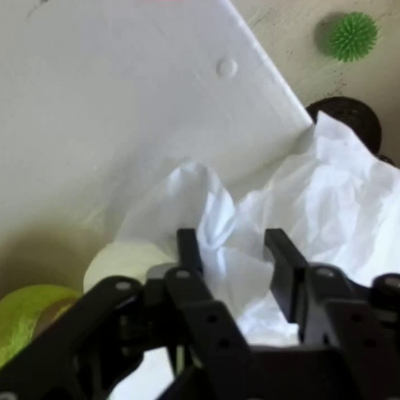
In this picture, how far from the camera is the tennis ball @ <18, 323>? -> Roughly 17.2 centimetres.
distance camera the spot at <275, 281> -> Roughly 15.9 centimetres.
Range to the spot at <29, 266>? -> Roughly 21.5 centimetres.
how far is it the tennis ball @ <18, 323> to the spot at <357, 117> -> Roughly 35.7 centimetres.
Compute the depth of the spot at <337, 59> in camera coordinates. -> Roughly 37.5 centimetres.
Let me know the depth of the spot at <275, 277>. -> Roughly 16.0 centimetres.
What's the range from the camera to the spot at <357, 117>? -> Roughly 41.0 centimetres.
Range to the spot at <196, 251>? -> Roughly 14.5 centimetres.
